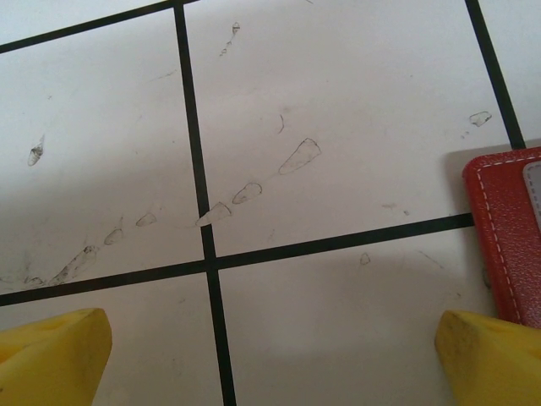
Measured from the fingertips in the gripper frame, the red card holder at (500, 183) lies 63mm right, 37mm up and 16mm forward.
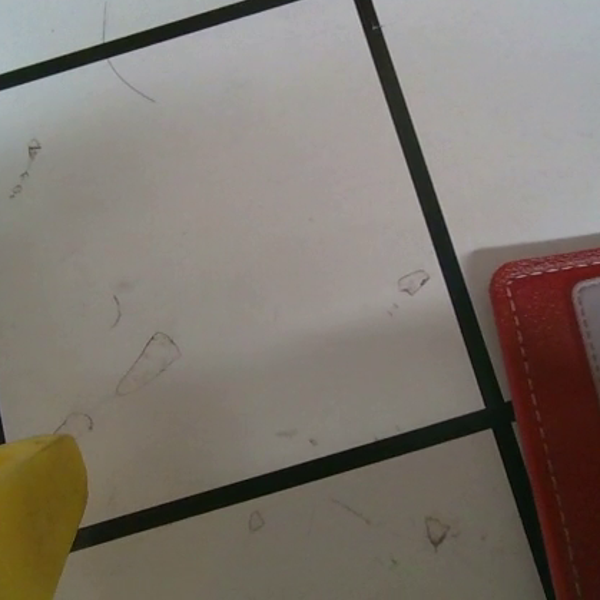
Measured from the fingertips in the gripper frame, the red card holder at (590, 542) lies 42mm right, 19mm down and 0mm forward.
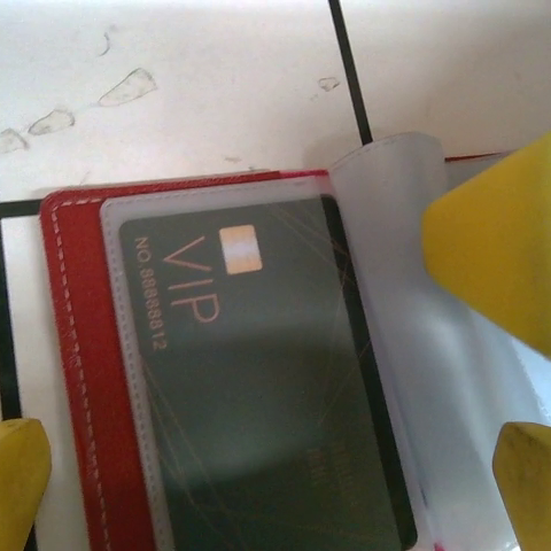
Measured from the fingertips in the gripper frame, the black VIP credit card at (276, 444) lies 1mm right, 4mm down and 4mm forward.
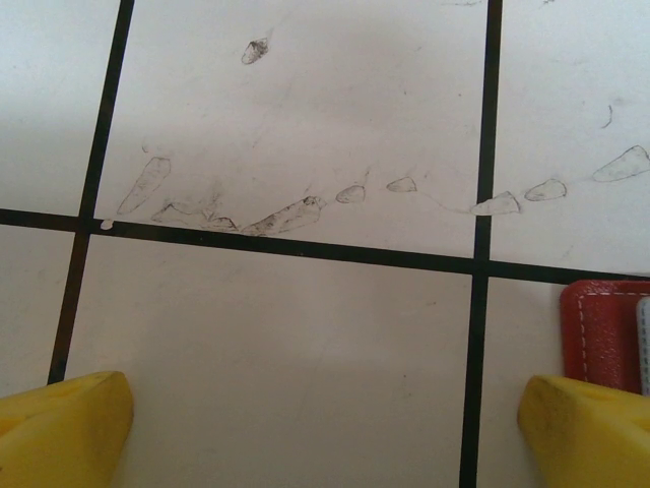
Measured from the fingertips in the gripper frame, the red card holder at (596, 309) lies 61mm right, 19mm up and 7mm forward.
